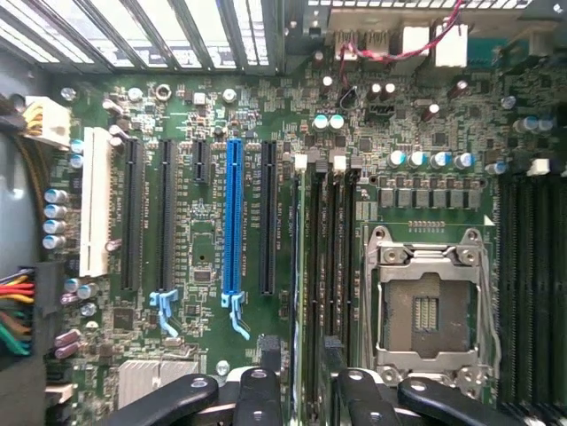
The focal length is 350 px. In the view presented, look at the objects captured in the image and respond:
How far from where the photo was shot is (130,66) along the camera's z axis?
20.7 cm

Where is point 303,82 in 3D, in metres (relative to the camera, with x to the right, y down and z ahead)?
(0.013, -0.083, 0.214)

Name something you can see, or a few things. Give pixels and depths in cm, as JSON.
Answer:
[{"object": "empty processor socket", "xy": [424, 306], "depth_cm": 20.8}]

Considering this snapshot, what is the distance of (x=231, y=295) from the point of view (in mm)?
202

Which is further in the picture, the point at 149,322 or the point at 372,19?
the point at 149,322

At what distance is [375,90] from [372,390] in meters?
0.162

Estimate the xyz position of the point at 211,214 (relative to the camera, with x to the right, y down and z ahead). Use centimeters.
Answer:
(-4.3, -0.2, 21.3)

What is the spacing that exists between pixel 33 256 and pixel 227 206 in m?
0.121

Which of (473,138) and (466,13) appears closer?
(466,13)

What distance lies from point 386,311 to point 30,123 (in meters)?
0.224

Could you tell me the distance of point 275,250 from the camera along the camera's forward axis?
209 mm

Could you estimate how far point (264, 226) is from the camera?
0.207m

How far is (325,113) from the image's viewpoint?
0.701 feet

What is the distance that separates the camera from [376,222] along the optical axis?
21.1 cm

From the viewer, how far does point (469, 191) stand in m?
0.206

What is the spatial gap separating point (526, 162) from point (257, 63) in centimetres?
16.4

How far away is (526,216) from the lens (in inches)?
8.18
